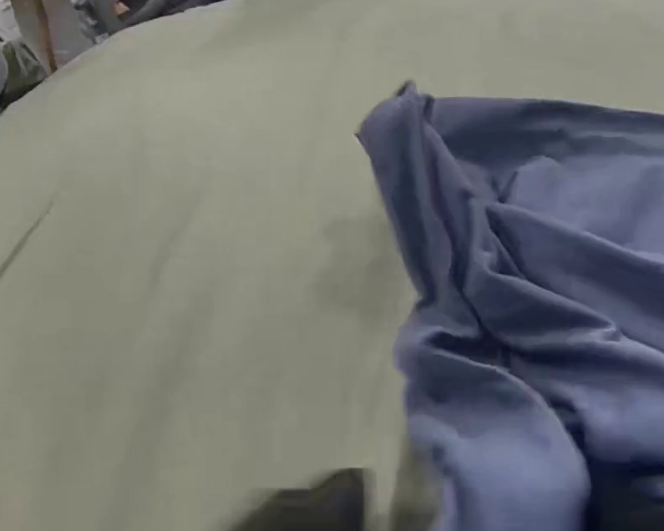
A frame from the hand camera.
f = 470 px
I wonder if the point at (481, 384) is further away from the camera than the point at (145, 48).
No
distance camera the point at (129, 42)
In cm, please.
Around 83.3 centimeters
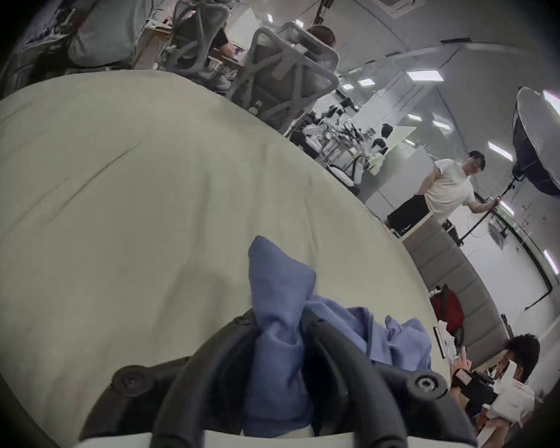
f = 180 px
I wonder if the point at (339, 202) is further away from the camera than the point at (327, 279).
Yes
distance camera the point at (159, 311)
In cm, please.
Around 10.6 centimeters
